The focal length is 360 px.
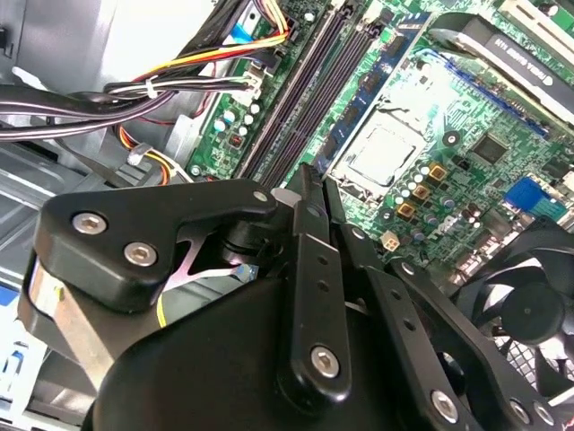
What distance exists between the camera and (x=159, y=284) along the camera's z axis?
0.071 metres

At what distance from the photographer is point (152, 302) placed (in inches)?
2.93

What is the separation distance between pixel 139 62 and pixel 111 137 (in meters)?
0.058

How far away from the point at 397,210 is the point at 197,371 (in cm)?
24.8

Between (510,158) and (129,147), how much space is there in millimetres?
271

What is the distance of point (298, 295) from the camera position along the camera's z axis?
0.078m

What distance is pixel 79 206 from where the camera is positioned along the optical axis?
7.7cm

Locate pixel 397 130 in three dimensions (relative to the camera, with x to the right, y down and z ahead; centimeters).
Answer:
(7.8, -5.7, 24.7)

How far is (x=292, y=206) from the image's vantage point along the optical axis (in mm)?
134

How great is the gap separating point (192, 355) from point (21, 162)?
0.275 meters

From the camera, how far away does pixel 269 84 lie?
236mm

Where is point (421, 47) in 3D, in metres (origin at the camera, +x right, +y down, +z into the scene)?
(0.086, -0.105, 0.224)

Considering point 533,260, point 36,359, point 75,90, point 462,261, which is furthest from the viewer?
point 462,261

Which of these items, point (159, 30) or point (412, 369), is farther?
point (159, 30)

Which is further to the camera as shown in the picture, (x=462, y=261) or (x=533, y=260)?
(x=462, y=261)

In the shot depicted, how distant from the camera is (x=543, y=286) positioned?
0.204 meters

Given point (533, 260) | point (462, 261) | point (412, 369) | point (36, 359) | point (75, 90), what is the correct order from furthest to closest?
point (462, 261), point (75, 90), point (533, 260), point (36, 359), point (412, 369)

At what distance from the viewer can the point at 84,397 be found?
21.3 cm

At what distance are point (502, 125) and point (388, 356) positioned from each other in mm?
234

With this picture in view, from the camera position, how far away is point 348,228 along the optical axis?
13.2 cm

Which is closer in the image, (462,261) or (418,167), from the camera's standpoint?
(418,167)

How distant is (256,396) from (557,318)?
20.2 cm

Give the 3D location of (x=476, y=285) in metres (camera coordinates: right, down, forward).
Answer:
(0.136, 0.052, 0.252)
